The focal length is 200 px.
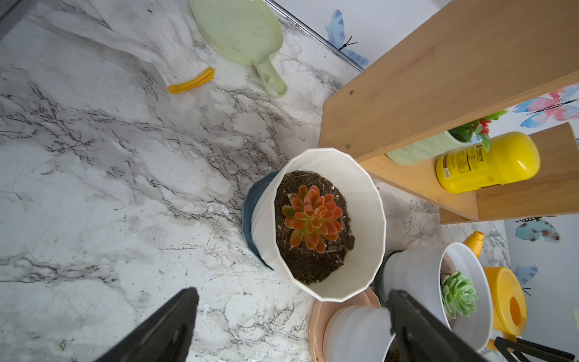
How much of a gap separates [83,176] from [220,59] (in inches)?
9.22

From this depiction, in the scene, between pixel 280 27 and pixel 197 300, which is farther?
pixel 280 27

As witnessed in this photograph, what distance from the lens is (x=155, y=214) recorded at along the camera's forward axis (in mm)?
237

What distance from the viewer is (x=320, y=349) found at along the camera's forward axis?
28.6 centimetres

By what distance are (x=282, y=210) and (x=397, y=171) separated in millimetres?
230

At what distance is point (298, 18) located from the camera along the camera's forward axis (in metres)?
0.451

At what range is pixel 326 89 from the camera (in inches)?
16.55

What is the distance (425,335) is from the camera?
0.066 m

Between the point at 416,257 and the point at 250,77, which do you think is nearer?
the point at 416,257

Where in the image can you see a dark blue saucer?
[249, 213]

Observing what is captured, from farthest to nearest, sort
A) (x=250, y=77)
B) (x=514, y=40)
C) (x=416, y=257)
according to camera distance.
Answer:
(x=250, y=77), (x=416, y=257), (x=514, y=40)

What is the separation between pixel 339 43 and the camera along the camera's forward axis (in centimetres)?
48.6

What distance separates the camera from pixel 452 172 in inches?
14.41

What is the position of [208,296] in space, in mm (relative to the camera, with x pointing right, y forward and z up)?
(-100, 244, -126)

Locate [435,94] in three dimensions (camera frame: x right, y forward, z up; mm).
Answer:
(152, 217, 90)

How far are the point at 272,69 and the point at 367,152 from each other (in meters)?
0.190

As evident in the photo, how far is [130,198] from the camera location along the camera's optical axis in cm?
22.9

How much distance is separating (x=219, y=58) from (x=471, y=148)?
444 millimetres
